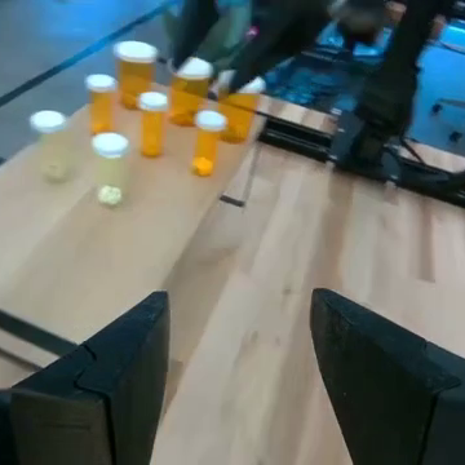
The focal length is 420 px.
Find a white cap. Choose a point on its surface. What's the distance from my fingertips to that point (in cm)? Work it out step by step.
Where the fingertips would meet: pixel (240, 309), depth ≈ 11.0 cm
White cap: pixel (136, 52), depth ≈ 46.4 cm
Forward = object depth − fingertip depth = 46.4 − 11.0 = 35.4 cm
Right of the fingertips ≈ -8.3 cm
Down from the fingertips ≈ -22.4 cm
Straight-line distance = √(forward² + right² + down²) = √(35.4² + (-8.3)² + (-22.4)²) = 42.7 cm
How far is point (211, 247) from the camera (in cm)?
56.4
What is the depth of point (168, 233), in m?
0.361
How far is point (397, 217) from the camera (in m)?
0.670
